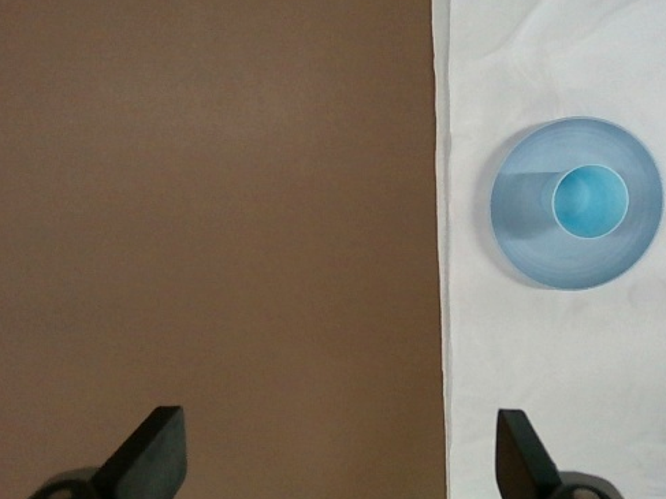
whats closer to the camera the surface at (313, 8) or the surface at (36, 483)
surface at (313, 8)
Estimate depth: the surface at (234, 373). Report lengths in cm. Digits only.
68.4
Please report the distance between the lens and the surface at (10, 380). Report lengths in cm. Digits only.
71.8
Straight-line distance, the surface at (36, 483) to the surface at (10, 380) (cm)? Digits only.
14.5
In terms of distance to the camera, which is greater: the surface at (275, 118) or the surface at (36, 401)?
surface at (36, 401)
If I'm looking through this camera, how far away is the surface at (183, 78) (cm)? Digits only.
62.9
